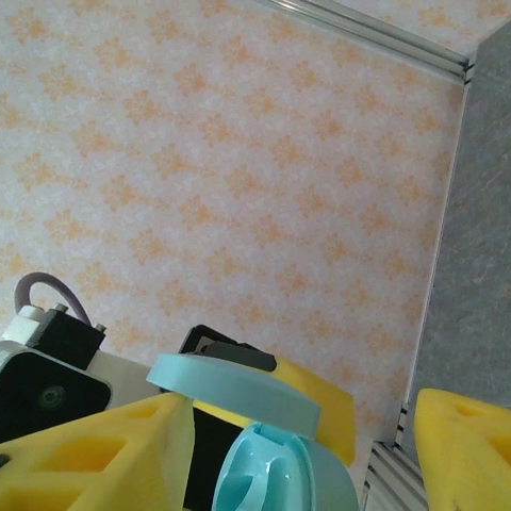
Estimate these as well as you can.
wrist camera vertical offset from the tool axis to the lid at pixel (233, 388)
(Unit: cm)
up 0.6
Estimate depth: the lid at pixel (233, 388). (Unit: cm) Digits only.
9.0
how far is the lid at pixel (233, 388) off the gripper centerline, left or right (cm)?
left 1.6
